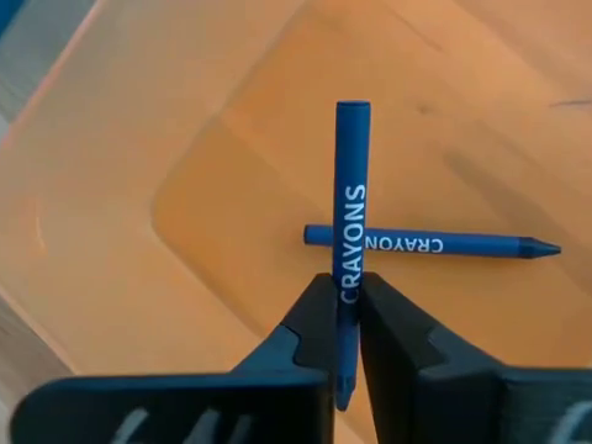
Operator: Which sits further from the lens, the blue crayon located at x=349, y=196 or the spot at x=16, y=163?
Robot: spot at x=16, y=163
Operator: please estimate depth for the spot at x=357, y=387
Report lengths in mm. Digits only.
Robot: 157
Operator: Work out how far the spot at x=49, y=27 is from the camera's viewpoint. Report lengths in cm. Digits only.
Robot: 18.1
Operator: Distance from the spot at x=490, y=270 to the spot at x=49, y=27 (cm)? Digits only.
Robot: 21.2
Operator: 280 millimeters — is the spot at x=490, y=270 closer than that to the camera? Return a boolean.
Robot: true
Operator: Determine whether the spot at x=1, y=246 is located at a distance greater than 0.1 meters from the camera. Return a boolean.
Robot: true
